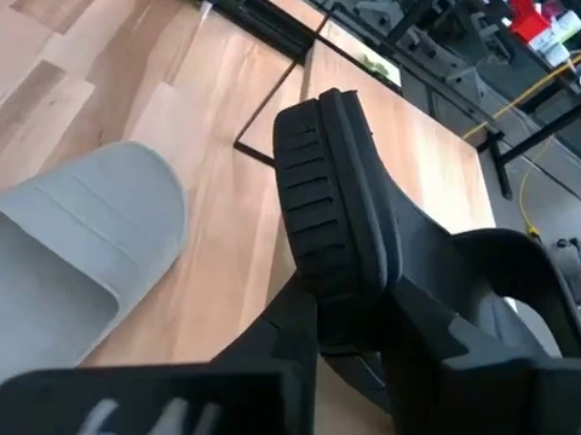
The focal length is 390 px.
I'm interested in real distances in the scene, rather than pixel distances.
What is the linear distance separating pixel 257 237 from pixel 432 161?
0.568ft

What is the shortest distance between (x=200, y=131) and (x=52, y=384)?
1.273 ft

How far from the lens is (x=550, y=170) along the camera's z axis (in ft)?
12.039

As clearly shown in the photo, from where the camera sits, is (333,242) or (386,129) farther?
(386,129)

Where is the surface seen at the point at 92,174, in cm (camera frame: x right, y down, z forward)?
(-13.2, -2.9, 26.8)

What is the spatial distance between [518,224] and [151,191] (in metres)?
3.060

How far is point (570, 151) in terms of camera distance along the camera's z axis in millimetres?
4301

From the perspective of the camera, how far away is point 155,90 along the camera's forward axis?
1.310 feet

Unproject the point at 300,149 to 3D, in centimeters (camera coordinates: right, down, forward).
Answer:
(0.3, -1.7, 9.6)

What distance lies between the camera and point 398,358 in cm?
7.5

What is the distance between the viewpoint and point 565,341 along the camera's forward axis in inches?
8.39

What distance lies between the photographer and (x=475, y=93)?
3.509 m

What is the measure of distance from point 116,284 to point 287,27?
18.71 inches

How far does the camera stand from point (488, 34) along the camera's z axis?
10.278ft

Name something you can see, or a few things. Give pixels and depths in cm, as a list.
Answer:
- shelf board (403, 158): 29.5 cm

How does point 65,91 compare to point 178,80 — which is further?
point 178,80

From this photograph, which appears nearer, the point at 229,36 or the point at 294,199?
the point at 294,199

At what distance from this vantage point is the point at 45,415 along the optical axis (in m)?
0.037
